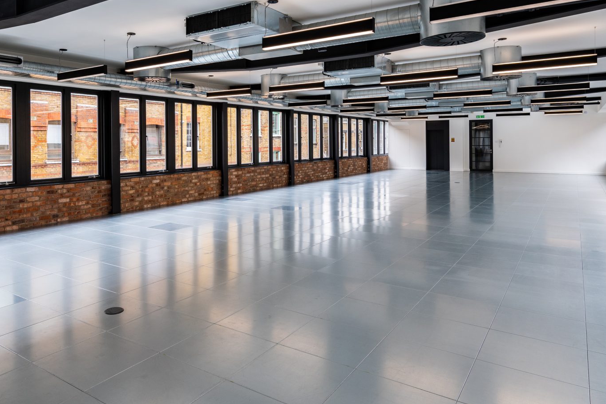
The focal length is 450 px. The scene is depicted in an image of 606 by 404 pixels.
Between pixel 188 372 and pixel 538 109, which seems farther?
pixel 538 109

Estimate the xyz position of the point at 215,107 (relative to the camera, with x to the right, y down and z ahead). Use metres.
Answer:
(-2.61, -2.80, 12.70)

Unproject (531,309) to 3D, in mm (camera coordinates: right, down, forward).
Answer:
(2018, 924, 4588)

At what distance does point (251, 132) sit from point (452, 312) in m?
11.0

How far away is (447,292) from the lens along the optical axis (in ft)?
16.4

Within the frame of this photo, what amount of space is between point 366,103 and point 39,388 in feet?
41.0

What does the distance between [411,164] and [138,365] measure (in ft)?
75.5

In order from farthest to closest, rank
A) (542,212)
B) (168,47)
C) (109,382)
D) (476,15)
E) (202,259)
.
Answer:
(542,212), (168,47), (202,259), (476,15), (109,382)

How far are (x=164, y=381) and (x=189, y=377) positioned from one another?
6.5 inches

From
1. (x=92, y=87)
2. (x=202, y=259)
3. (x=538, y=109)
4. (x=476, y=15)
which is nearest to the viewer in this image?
(x=476, y=15)

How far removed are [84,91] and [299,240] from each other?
19.1ft

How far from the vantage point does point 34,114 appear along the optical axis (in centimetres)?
817

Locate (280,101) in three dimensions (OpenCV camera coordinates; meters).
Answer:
(-0.73, -3.06, 13.27)

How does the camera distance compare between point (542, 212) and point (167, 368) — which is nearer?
point (167, 368)

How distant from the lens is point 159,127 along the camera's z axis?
36.5ft

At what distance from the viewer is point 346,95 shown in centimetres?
1166

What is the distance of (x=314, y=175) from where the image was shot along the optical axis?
1766cm

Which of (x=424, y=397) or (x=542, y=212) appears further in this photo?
(x=542, y=212)

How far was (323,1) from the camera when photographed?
202 inches

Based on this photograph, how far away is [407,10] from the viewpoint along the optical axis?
17.1 feet

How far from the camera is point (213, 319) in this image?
4038 mm

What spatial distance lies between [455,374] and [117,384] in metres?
2.20

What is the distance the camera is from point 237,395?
9.50 feet
